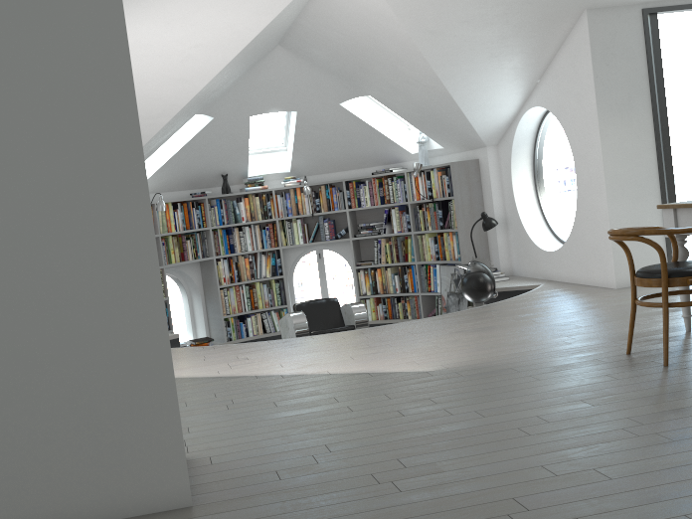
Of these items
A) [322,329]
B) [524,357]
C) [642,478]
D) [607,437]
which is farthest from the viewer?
[322,329]

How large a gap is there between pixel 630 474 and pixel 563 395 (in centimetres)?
123

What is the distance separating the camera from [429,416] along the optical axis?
13.9ft

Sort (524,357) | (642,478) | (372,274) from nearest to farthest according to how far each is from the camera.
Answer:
1. (642,478)
2. (524,357)
3. (372,274)

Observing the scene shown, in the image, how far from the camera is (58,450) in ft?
10.4

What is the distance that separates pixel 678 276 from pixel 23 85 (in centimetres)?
338

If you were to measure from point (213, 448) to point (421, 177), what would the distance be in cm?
719

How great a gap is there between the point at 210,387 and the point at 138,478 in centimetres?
235

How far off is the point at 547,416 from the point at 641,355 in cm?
130

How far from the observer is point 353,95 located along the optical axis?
10209 mm

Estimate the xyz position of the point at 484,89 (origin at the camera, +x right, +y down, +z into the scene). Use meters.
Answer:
(1.36, -1.66, 8.73)

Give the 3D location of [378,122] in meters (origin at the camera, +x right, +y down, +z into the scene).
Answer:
(0.39, -1.67, 10.84)

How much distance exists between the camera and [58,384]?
10.4 ft

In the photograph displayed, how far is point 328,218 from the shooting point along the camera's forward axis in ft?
38.3

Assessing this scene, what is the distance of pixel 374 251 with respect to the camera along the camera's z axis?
1175 cm

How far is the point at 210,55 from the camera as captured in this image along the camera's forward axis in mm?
7189

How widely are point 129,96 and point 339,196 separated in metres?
8.36

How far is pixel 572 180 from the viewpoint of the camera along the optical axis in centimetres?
3303

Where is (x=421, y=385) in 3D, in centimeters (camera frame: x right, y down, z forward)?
(42, 70, 493)

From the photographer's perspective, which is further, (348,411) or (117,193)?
(348,411)

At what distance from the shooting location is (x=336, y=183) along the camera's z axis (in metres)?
11.8

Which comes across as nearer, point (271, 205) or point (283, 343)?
point (283, 343)
